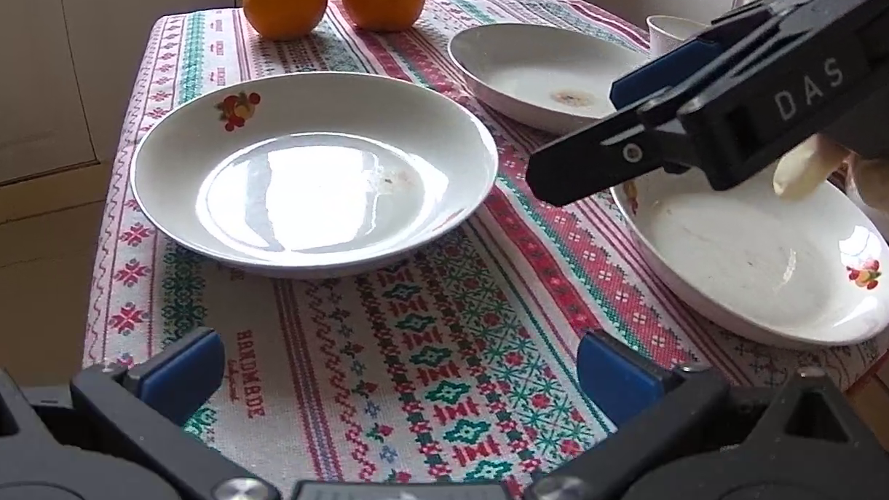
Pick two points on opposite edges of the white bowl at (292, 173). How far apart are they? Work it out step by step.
Physical span ≈ 17.3 cm
Edges: (131, 174), (495, 174)
Apparent span = 495 - 131 = 364 px
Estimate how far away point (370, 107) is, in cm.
33.3
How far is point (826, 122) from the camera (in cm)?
9.1
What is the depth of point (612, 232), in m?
0.272
